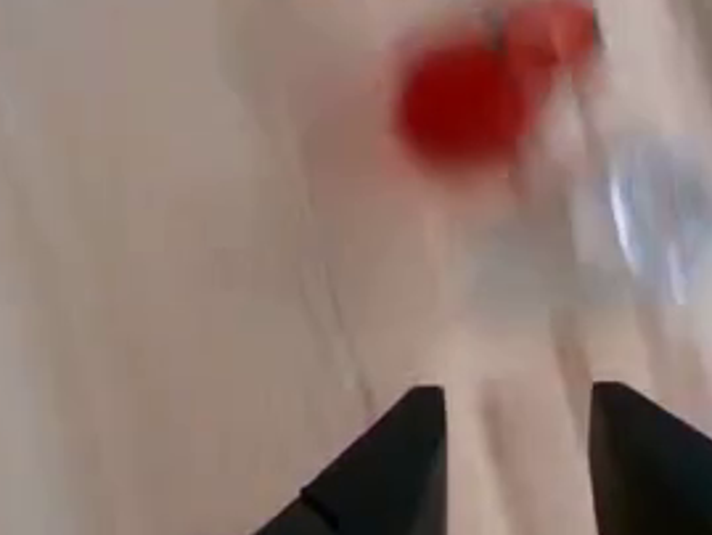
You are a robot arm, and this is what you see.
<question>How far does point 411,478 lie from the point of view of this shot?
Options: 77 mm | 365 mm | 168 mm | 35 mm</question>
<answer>77 mm</answer>
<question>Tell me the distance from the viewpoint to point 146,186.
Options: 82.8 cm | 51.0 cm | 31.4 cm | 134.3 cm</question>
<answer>31.4 cm</answer>
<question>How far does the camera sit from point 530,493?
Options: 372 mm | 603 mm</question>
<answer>372 mm</answer>
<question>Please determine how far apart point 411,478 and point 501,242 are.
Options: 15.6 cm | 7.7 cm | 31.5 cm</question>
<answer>31.5 cm</answer>
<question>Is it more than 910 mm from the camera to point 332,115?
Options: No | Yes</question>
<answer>No</answer>
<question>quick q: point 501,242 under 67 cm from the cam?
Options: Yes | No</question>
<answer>Yes</answer>
